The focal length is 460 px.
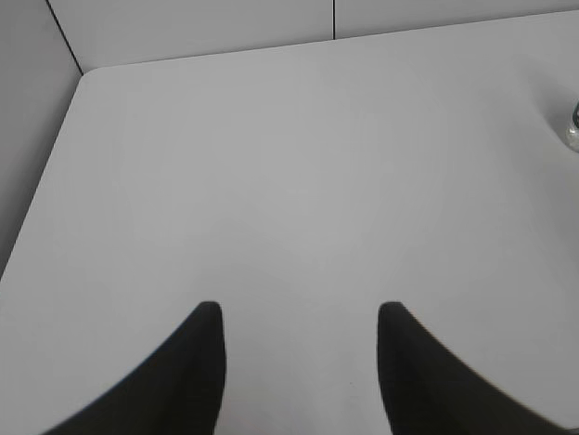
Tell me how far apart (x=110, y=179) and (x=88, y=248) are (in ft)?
0.325

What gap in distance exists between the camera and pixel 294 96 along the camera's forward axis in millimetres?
601

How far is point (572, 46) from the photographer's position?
613 mm

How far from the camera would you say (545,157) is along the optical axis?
1.584 feet

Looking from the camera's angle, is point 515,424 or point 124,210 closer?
point 515,424

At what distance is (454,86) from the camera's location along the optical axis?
58.1 cm

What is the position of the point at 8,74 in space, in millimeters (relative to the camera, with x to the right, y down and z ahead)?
(-324, -165, 527)

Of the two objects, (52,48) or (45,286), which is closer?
(45,286)

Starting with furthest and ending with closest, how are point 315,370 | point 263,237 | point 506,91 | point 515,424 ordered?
point 506,91, point 263,237, point 315,370, point 515,424

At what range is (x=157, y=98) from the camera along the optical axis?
0.629 m

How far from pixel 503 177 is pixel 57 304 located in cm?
44.8

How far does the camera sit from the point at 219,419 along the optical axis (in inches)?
13.44

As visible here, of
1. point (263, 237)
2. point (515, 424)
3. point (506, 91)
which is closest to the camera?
point (515, 424)

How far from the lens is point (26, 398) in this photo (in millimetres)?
366

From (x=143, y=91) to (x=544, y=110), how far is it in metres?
0.518

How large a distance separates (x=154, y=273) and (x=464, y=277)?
280 mm

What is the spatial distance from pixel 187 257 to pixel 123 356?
103mm

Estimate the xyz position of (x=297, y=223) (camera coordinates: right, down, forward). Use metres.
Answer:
(0.008, 0.006, 0.456)

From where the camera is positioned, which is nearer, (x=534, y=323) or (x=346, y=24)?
(x=534, y=323)

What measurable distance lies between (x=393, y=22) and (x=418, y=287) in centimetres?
46.4

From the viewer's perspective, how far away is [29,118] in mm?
564

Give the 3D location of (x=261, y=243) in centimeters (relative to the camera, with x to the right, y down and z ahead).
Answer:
(-2.8, 2.6, 44.4)

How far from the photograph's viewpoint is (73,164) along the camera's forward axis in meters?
0.551
